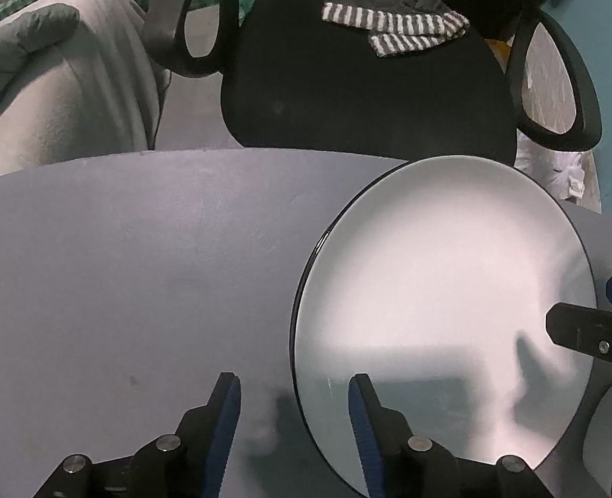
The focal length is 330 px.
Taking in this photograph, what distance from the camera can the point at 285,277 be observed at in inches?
6.71

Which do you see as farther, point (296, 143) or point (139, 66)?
point (139, 66)

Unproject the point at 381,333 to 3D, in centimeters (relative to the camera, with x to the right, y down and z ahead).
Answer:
(3.7, 4.0, 15.2)

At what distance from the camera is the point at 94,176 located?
0.565 ft

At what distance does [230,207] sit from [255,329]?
0.067 m

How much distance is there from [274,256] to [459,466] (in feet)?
0.434

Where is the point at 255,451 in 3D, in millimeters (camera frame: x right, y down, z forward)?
(-29, 114, 157)

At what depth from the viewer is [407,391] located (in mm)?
150

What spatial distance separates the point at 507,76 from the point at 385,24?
22.6 centimetres

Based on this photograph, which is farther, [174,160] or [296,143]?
[296,143]

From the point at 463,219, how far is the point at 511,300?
0.191 ft

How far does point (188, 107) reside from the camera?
2.885 feet

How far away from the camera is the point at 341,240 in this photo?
135 mm

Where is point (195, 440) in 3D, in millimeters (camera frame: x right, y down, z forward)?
(-30, 50, 72)

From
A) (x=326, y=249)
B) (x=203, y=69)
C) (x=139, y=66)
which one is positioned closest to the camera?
(x=326, y=249)

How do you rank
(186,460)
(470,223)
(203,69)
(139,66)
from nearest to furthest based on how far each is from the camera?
(186,460), (470,223), (203,69), (139,66)

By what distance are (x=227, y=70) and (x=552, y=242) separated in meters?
0.453

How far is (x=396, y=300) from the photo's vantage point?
0.154 metres

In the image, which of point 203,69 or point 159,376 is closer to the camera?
point 159,376

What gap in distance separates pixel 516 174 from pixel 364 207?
87mm

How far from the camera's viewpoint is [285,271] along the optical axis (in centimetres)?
17.1

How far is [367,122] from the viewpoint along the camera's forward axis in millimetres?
415

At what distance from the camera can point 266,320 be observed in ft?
0.548
